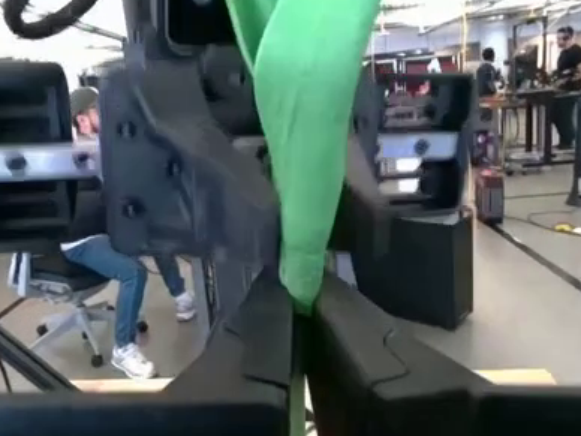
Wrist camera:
In this picture, how far from the camera is pixel (162,429)?
=> 0.03 metres
Pixel (337,318) or pixel (556,144): which one is nearer the camera?
=> Pixel (337,318)
Pixel (417,328) vs pixel (327,372): is the first one nearer the camera? True or false?
=> False
How far does the camera sit from pixel (494,355)?
=> 2.42 metres
Estimate the distance from the camera to pixel (529,132).
=> 5.38 metres
